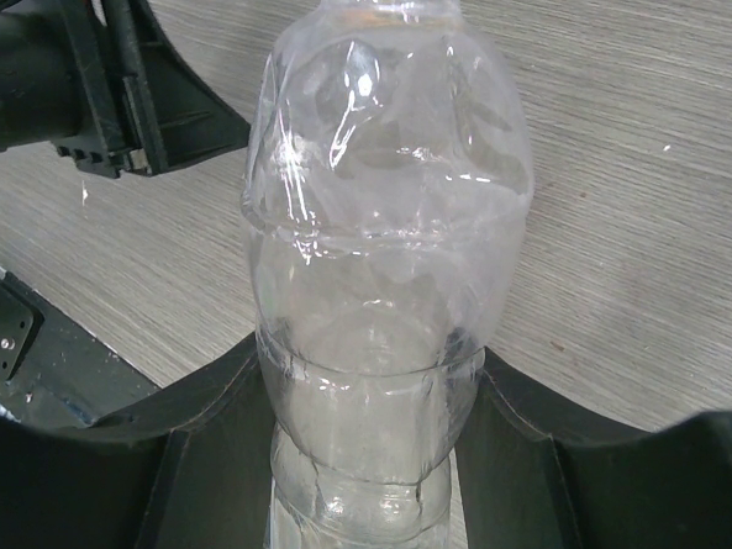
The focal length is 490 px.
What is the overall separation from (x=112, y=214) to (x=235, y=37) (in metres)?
0.178

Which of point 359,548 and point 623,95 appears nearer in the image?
point 359,548

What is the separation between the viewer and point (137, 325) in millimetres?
386

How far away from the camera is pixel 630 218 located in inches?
10.34

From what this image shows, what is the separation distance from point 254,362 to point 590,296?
0.704 ft

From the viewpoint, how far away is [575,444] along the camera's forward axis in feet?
0.188

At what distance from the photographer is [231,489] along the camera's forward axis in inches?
3.65

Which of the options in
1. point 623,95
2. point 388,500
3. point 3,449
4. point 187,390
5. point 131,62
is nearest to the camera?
point 3,449

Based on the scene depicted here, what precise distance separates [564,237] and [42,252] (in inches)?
17.22

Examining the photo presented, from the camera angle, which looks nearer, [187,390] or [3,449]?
[3,449]

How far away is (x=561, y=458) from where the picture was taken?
0.189 feet

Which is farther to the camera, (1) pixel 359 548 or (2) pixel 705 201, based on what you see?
(2) pixel 705 201

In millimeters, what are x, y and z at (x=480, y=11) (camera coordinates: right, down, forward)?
(74, -170, 310)

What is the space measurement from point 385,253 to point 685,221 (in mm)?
214

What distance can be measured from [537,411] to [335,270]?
0.058 m

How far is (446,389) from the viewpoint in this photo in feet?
0.386

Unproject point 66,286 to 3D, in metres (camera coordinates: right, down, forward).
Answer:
(-0.260, 0.011, 0.421)

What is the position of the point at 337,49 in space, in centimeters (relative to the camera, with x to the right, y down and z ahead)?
(-0.8, -6.2, 13.3)

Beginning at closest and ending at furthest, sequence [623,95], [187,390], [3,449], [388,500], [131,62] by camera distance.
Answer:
[3,449]
[187,390]
[388,500]
[131,62]
[623,95]

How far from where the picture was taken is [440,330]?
0.392 ft

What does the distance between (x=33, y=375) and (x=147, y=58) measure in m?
0.318

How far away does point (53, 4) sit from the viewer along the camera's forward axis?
8.18 inches

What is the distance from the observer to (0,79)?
0.664ft
